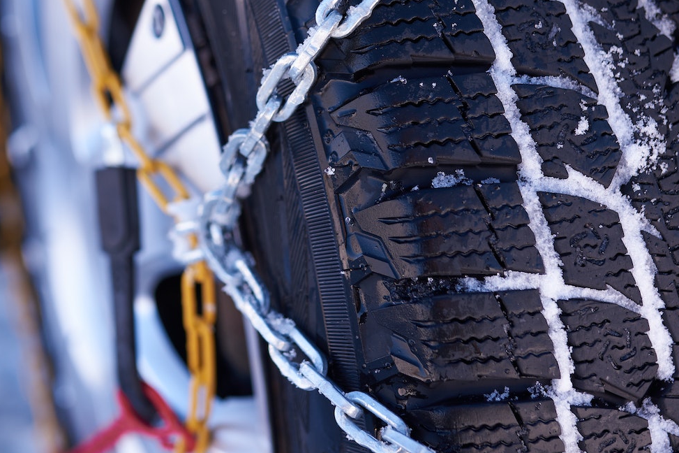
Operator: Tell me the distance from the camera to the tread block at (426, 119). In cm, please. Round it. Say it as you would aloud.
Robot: Thirty-five centimetres.
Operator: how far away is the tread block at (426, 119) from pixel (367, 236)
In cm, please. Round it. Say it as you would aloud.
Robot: Three centimetres.
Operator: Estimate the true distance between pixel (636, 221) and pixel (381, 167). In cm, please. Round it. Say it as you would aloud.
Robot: Seven centimetres.
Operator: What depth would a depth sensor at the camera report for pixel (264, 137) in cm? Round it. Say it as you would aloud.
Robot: Thirty-seven centimetres.
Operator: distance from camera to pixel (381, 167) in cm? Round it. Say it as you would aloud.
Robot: Thirty-five centimetres.
